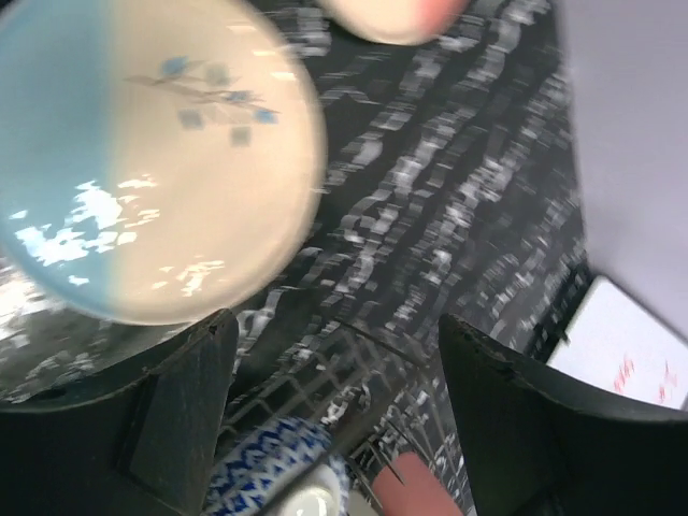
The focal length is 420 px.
**Question:** If the plate at pixel 163,126 had to be moved to sit on the centre marker, should it go left or right?
**Answer:** Right.

**Question:** After mirroring the image left-to-right, is the plate at pixel 163,126 on the right or left side?
**Answer:** Right.

